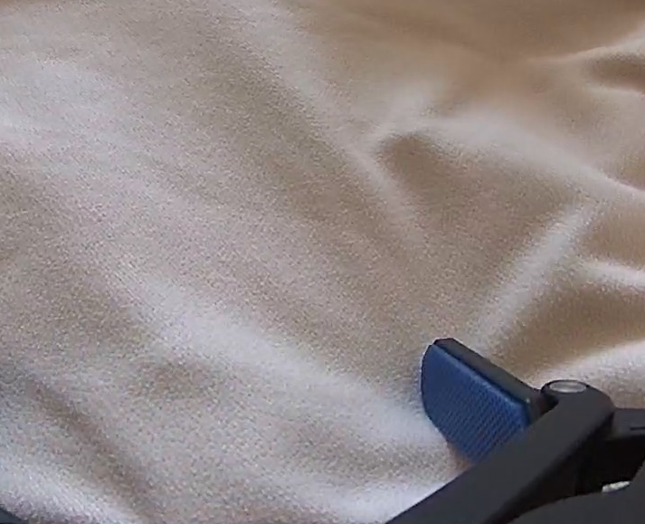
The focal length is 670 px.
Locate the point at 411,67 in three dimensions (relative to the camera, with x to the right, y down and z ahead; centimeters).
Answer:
(3.0, -6.1, 21.0)

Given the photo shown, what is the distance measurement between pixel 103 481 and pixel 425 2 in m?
0.188

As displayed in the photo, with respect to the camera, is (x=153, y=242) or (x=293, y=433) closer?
(x=293, y=433)

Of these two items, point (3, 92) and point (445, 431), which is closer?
point (445, 431)

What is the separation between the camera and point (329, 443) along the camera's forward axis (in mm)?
137

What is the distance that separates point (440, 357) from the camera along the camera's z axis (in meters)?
0.140

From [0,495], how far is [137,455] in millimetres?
30

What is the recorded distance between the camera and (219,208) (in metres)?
0.173

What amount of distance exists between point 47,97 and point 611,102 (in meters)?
0.178

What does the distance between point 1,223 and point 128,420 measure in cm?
6.8

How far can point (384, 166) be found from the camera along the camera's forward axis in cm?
18.2

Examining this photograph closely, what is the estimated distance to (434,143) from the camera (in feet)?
0.604

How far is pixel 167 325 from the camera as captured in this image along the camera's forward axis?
0.493ft

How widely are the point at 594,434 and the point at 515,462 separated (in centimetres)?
1.5

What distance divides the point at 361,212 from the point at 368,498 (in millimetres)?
75

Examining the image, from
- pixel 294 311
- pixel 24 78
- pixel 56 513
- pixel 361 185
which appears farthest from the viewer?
pixel 24 78

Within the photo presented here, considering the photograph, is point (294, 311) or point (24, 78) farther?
point (24, 78)

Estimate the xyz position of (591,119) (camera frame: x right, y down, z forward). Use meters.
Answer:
(0.083, -0.041, 0.192)

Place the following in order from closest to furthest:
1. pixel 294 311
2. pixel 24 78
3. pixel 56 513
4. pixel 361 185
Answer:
pixel 56 513 → pixel 294 311 → pixel 361 185 → pixel 24 78

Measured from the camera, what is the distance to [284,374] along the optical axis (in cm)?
14.7

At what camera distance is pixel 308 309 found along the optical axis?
159mm

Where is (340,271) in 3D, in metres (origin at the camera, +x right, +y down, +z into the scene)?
(0.004, 0.002, 0.165)

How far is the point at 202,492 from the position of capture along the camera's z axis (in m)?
0.127
